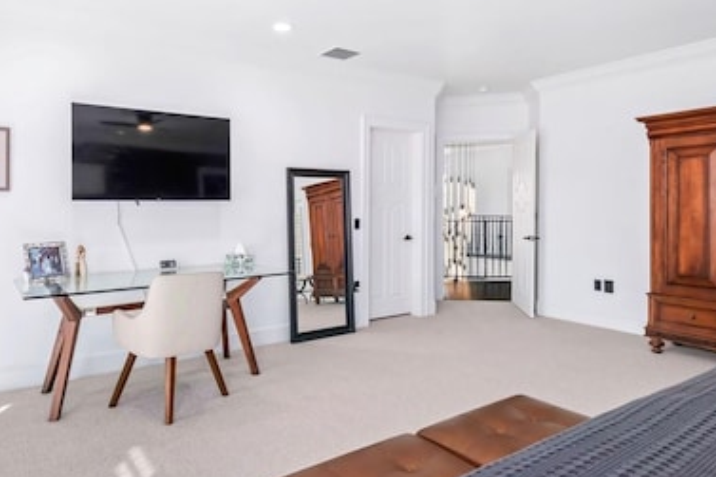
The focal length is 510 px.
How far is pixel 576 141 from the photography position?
5270 millimetres

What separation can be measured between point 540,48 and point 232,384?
3.61 metres

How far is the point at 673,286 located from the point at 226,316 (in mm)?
3552

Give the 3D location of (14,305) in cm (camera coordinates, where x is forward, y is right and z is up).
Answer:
(307, -220, -42)

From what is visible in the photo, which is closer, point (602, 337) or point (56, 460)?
point (56, 460)

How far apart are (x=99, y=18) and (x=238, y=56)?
106cm

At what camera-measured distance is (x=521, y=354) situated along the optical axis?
4151mm

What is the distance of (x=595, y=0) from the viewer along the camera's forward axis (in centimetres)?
339

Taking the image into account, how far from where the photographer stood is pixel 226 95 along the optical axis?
3981mm

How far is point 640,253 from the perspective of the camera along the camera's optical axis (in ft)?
15.9

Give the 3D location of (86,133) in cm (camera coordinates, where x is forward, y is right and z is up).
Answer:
(321, -181, 70)

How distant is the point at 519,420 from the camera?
1777 millimetres

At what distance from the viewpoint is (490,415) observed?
72.0 inches

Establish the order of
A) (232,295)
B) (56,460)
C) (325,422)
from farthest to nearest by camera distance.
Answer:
(232,295)
(325,422)
(56,460)

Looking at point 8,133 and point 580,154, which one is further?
point 580,154

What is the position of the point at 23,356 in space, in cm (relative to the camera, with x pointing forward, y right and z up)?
(311, -215, -75)

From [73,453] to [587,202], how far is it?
189 inches

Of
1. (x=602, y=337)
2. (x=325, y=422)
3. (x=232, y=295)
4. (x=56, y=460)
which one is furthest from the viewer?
(x=602, y=337)

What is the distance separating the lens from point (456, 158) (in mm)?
10379

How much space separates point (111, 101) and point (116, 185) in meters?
0.61

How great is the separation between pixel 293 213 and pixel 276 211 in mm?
158

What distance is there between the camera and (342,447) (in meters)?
2.48
